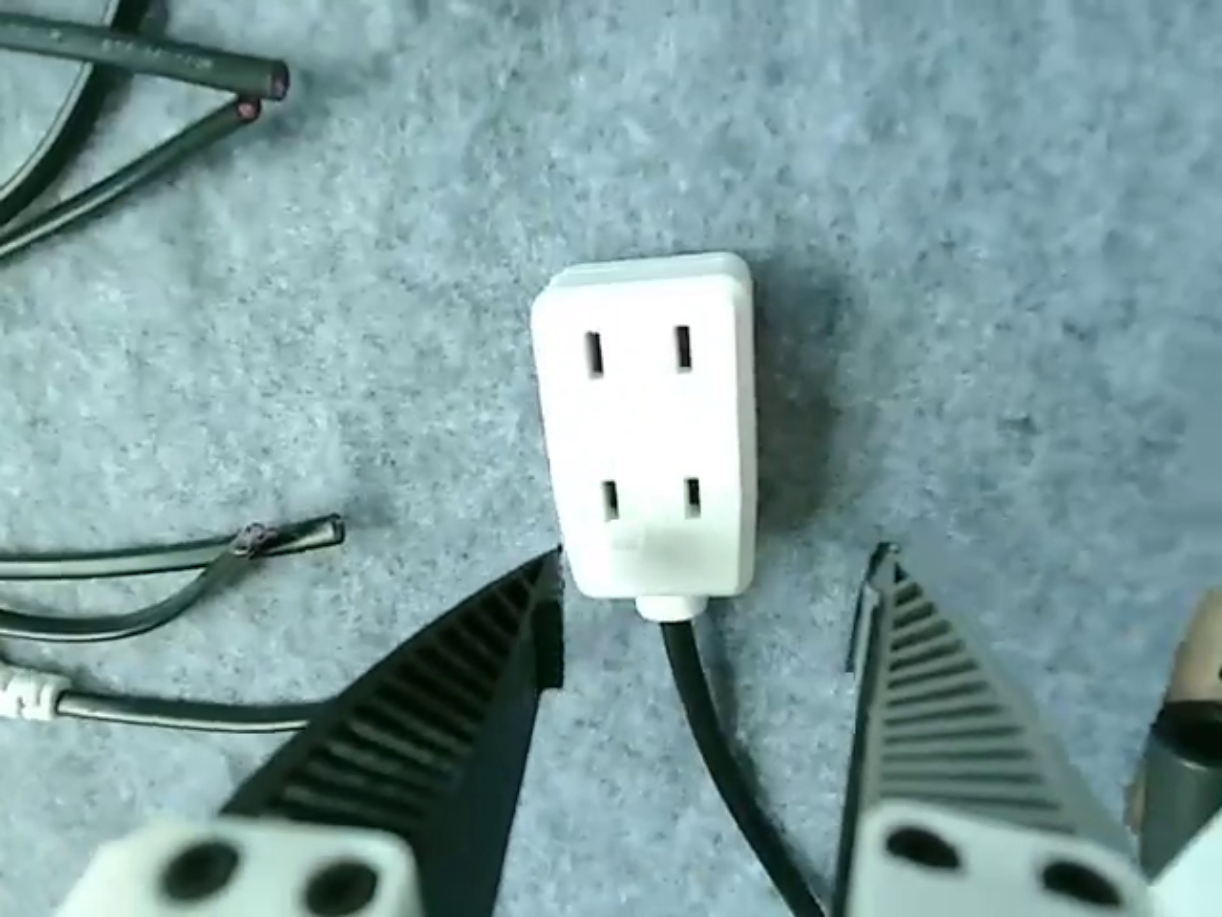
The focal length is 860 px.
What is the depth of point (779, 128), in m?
0.121
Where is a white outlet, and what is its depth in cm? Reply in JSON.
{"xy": [644, 430], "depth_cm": 12.2}
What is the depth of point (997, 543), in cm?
13.6
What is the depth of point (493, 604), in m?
0.117
